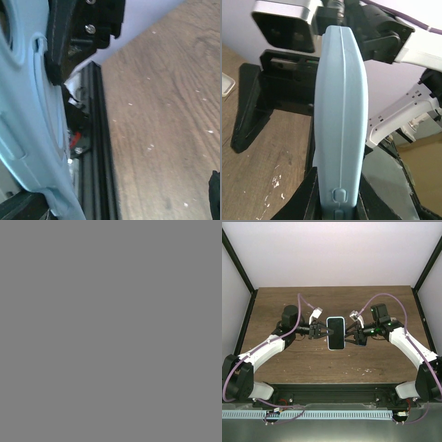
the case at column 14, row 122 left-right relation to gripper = Left.
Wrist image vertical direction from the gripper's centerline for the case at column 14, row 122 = Up.
